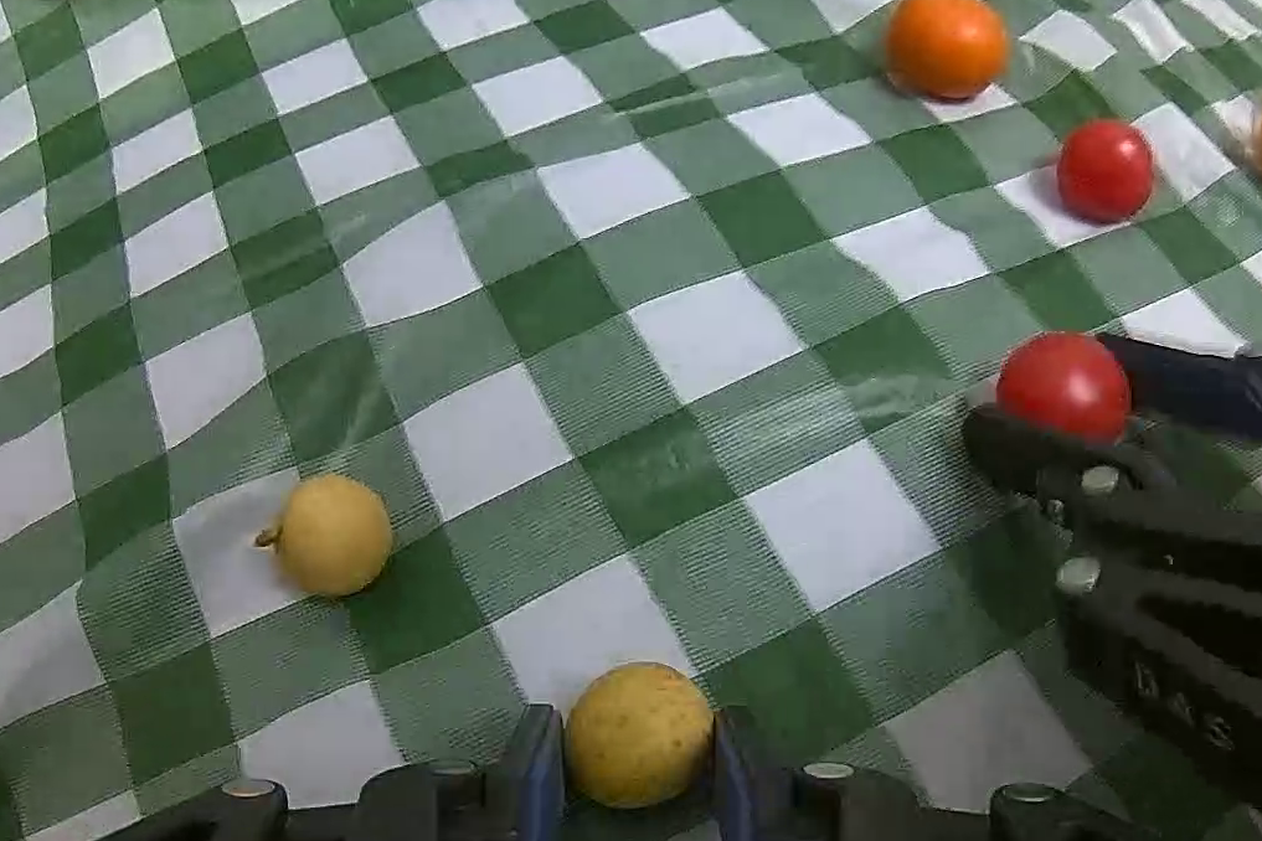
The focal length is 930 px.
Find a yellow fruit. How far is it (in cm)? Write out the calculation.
Pixel: (637, 737)
Endpoints: (639, 663), (639, 806)
Apparent size = 806 − 663 = 143 px
Real size ≈ 2.3 cm
Distance from the camera = focal length × real size / apparent size = 930 × 2.3 / 143 = 15.0 cm
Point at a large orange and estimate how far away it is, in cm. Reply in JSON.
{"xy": [947, 42], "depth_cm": 24.4}
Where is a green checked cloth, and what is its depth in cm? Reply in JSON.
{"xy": [202, 93], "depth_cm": 27.7}
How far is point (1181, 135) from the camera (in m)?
0.245
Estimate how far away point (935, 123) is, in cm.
25.3
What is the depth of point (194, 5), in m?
0.280
